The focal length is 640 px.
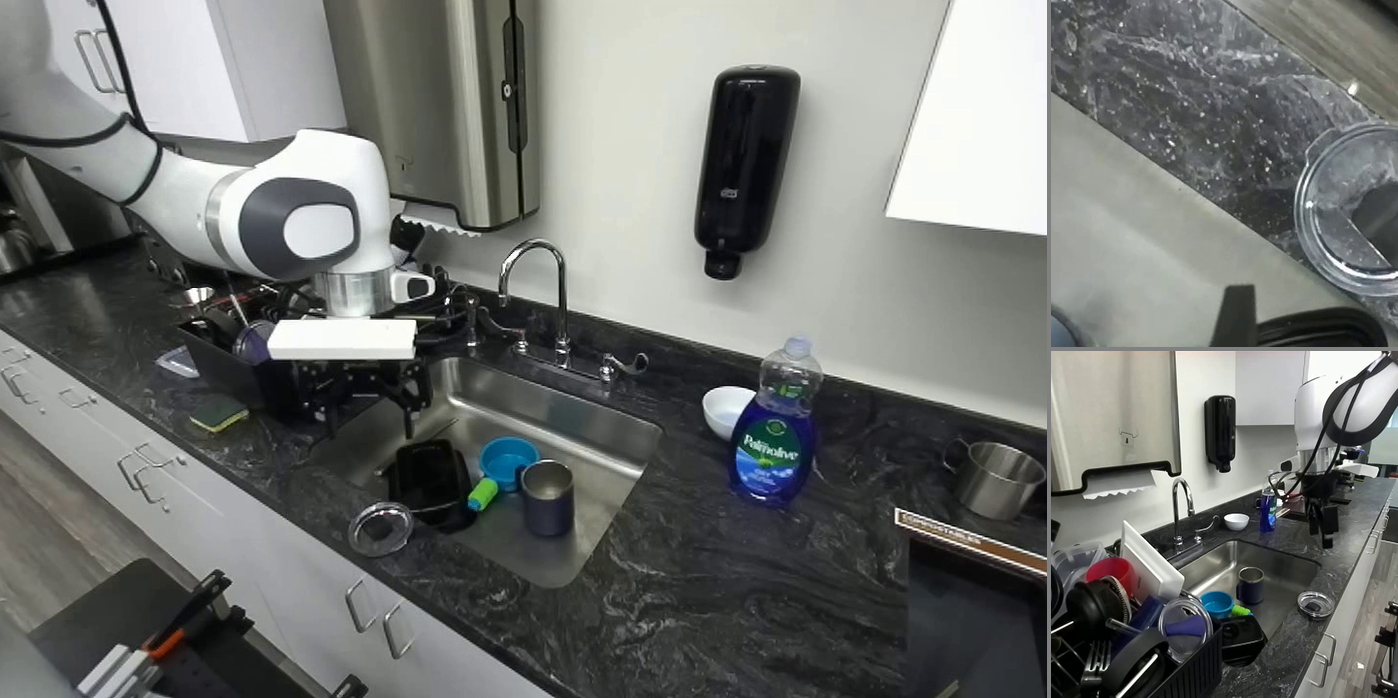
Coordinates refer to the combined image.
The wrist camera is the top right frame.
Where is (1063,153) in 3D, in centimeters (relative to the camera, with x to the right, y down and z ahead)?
(-11.3, -1.3, 48.3)

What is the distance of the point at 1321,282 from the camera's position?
479 mm

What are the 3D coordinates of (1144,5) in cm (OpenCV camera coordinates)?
(-3.7, -8.0, 32.5)

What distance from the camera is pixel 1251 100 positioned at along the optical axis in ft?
1.07

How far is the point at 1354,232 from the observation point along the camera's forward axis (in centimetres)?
32.2

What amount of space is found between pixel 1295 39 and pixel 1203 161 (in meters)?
0.85

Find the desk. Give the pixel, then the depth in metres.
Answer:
[1174, 87], 0.328 metres

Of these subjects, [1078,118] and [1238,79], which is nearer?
[1238,79]

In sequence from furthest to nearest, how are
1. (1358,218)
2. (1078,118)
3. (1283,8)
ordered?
1. (1283,8)
2. (1078,118)
3. (1358,218)

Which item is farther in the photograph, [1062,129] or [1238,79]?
[1062,129]

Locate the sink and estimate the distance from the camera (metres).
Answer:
(1123, 220), 0.486 metres

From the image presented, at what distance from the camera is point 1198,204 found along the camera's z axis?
48.0cm

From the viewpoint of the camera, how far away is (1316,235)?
318 mm

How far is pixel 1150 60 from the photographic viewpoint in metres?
0.33

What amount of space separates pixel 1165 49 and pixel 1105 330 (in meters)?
0.26

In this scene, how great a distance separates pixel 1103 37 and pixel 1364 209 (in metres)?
0.15

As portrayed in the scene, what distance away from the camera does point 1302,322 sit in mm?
474

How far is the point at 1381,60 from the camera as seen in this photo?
3.720ft
